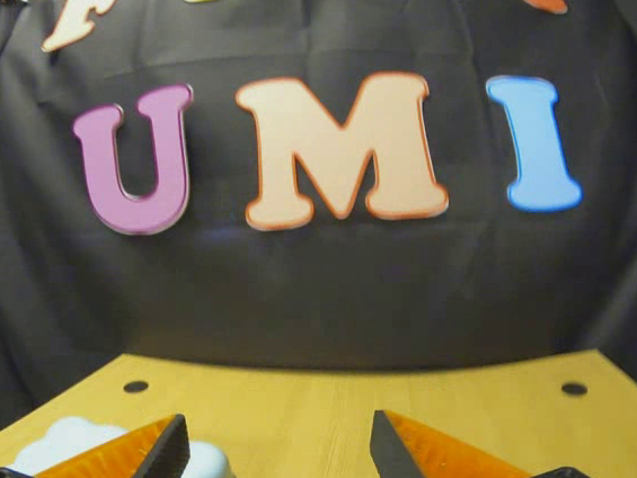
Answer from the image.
Prompt: I want to know how far the spot at pixel (188, 100) is from the camera. In inches, please. Round it.
Response: Its depth is about 24 inches.

Prompt: Depth-wise, the spot at pixel (527, 362) or the spot at pixel (350, 415): which comes first?
Response: Going with the spot at pixel (350, 415).

Prompt: Let me know the depth of the spot at pixel (89, 36). In inches, please. Round it.
Response: Its depth is about 23 inches.

